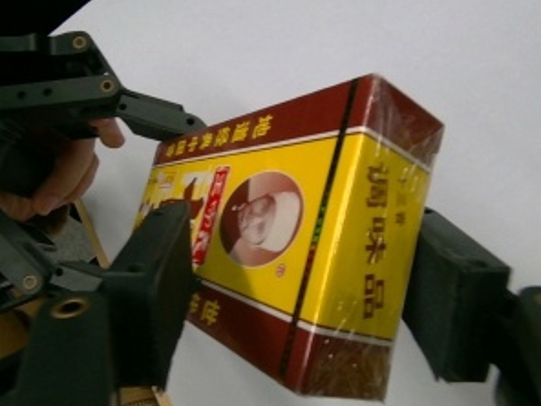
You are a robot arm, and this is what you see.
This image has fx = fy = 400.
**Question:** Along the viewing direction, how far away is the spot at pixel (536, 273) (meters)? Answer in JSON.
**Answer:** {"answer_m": 0.213}

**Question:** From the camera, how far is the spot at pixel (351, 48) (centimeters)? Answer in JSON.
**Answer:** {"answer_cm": 31.2}

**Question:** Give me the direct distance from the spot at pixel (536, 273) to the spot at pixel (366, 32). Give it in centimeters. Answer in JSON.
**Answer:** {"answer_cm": 20.9}

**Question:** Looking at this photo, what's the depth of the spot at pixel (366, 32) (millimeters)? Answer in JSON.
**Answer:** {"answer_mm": 314}

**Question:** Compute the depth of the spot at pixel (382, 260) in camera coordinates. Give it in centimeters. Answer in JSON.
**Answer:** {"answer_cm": 8.0}

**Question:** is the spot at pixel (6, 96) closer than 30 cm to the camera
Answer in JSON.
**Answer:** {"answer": true}

